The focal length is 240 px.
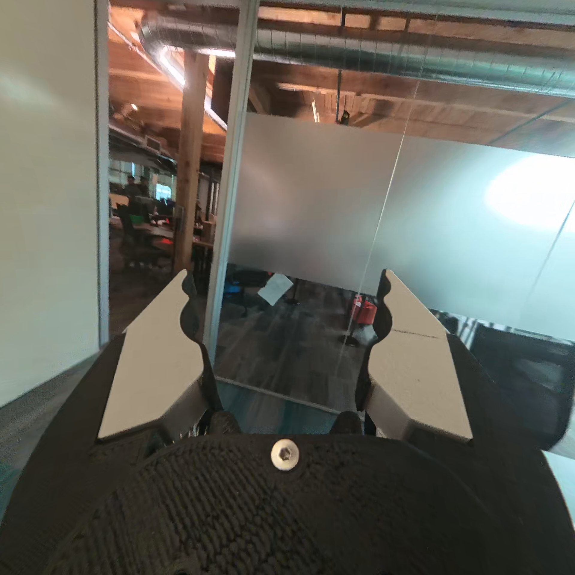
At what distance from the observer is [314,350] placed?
8.653 ft

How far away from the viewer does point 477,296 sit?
1448 millimetres

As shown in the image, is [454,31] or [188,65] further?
[188,65]

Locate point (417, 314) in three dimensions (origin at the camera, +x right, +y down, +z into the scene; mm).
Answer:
(51, 10, 95)

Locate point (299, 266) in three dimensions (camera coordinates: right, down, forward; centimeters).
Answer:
(8.0, -14.2, 160.0)

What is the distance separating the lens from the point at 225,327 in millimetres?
2773

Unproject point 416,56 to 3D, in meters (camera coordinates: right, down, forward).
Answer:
(1.001, -1.798, 1.877)

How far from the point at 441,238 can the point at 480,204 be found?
25.1 cm

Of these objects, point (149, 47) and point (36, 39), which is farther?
point (149, 47)

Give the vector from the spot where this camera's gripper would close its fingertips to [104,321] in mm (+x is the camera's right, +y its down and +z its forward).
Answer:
(-1476, 287, 1789)

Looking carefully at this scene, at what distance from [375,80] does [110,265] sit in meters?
4.972

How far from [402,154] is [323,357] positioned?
191.2 centimetres

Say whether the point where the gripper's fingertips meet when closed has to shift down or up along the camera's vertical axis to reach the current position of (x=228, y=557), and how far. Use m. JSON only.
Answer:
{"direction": "down", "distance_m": 0.056}

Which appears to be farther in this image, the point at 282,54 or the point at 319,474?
the point at 282,54

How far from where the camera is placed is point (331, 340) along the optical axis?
9.712 feet

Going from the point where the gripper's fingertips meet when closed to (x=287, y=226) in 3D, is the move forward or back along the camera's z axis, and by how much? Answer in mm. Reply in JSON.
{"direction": "forward", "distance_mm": 1400}

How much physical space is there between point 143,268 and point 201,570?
480.6cm

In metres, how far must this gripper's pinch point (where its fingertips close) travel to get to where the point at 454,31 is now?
3.337

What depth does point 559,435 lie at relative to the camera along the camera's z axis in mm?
1061

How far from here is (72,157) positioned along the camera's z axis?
141.9cm

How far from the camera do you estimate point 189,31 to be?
2094mm

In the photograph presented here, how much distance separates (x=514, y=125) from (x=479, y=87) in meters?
1.148

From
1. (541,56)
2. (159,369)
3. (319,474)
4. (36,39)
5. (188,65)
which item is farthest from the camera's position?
(188,65)

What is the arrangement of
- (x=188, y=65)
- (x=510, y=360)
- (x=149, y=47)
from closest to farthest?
1. (x=510, y=360)
2. (x=149, y=47)
3. (x=188, y=65)

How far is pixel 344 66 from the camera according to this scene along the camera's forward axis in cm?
205.4

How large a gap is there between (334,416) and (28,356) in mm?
1964

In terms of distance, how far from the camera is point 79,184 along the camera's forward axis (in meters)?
1.493
